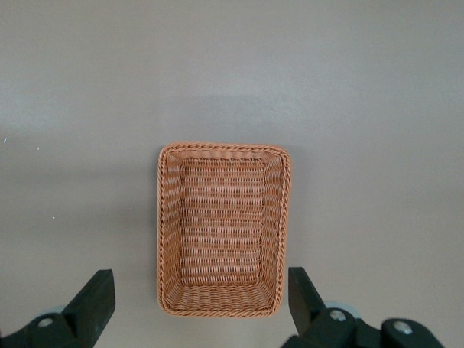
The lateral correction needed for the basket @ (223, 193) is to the right.
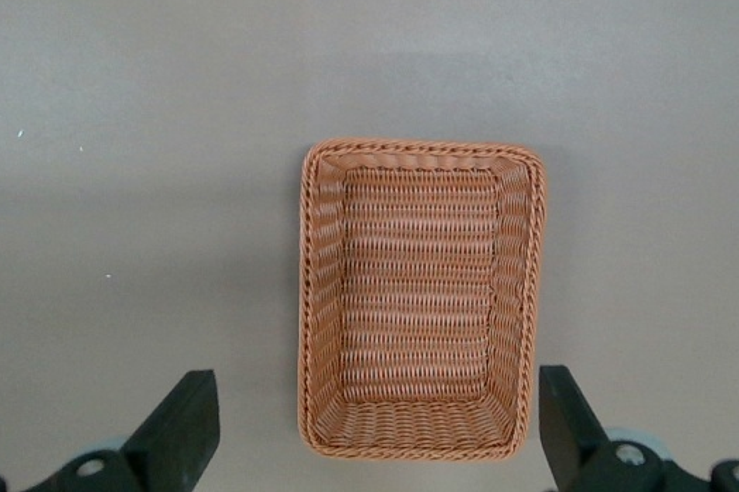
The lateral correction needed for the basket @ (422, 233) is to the right.
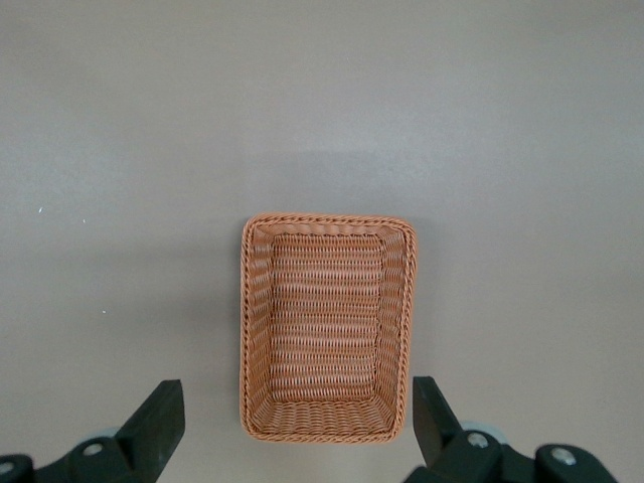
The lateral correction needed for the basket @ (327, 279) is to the right.
